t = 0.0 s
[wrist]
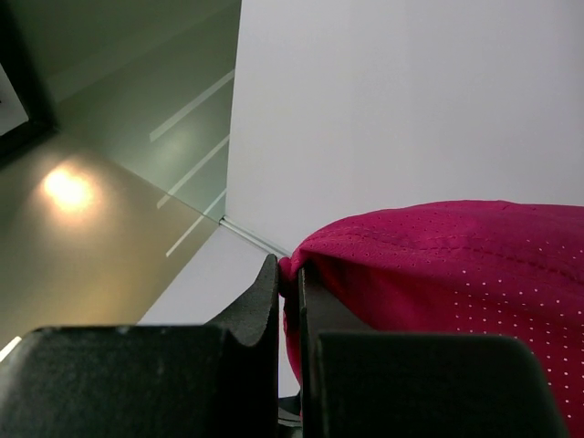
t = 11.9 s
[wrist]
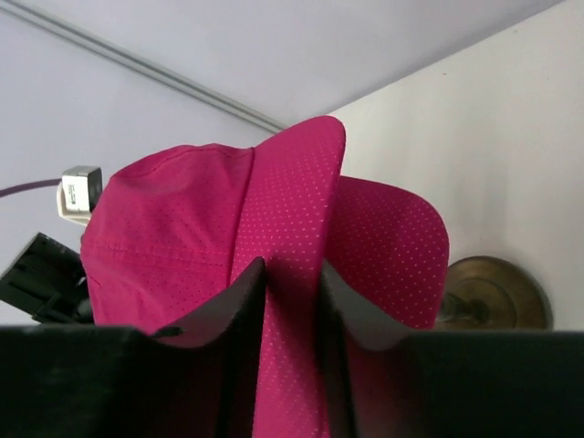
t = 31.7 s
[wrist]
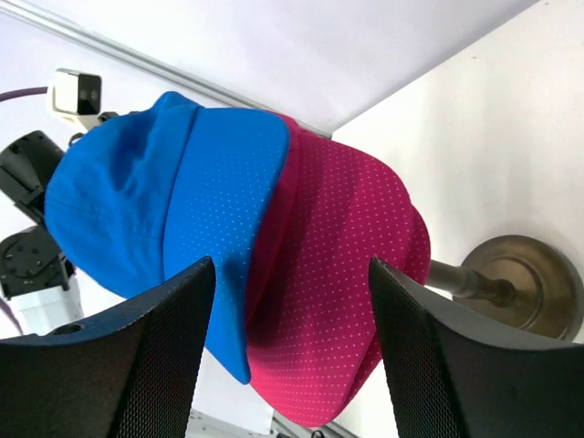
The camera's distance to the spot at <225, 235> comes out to 7.5 inches.
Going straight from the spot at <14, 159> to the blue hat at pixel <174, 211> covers 10.8 inches.
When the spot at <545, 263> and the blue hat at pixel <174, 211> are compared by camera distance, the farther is the spot at <545, 263>.
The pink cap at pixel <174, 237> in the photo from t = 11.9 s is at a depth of 7.3 inches.
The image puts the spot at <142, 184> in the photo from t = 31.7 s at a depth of 8.7 inches.
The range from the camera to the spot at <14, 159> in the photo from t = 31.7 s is 14.3 inches.
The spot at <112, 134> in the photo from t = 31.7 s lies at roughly 9.0 inches from the camera.
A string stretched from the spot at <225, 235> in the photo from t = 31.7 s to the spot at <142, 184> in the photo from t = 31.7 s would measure 2.8 inches.
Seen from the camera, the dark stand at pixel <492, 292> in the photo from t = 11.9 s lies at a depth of 17.4 inches.
